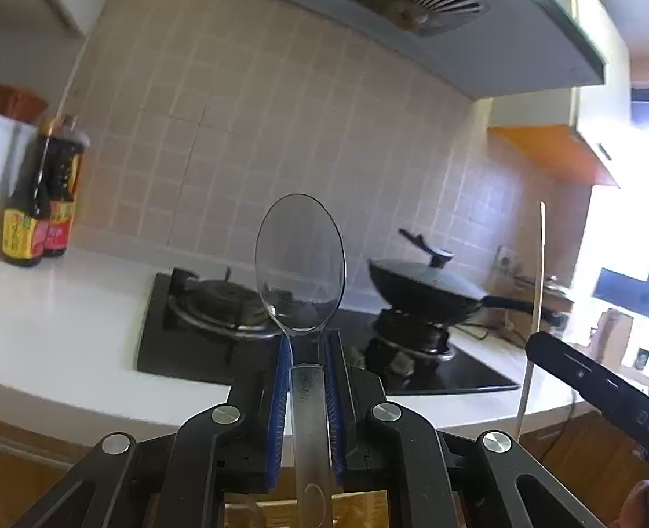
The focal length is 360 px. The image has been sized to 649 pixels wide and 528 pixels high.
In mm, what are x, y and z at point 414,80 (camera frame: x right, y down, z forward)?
(277, -552, 959)

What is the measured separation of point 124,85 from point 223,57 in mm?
255

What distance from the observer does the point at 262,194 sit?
0.88 metres

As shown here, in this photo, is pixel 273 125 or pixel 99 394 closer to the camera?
pixel 99 394

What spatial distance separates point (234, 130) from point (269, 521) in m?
0.81

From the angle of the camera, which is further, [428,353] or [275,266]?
[428,353]

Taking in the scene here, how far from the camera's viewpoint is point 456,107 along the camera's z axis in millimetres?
1037

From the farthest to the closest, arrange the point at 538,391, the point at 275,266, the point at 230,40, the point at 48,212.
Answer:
the point at 230,40 → the point at 538,391 → the point at 48,212 → the point at 275,266

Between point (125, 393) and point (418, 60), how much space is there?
3.581 ft

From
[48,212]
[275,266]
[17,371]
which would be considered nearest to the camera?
[275,266]

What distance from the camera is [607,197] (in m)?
1.20

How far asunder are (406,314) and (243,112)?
0.61 m

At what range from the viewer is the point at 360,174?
3.171 feet

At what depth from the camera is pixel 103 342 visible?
14.95 inches

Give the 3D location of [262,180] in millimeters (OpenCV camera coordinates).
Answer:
(-155, -210, 868)

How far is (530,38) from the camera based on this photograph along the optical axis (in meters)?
0.62

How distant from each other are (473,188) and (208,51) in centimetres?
92.9

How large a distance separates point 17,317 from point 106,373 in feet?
0.56

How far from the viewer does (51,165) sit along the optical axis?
1.731ft

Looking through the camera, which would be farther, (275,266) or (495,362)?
(495,362)

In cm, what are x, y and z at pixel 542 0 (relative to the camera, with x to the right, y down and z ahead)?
(46.4, -53.9, 48.2)

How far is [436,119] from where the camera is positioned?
1018 millimetres

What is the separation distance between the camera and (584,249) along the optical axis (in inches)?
47.48
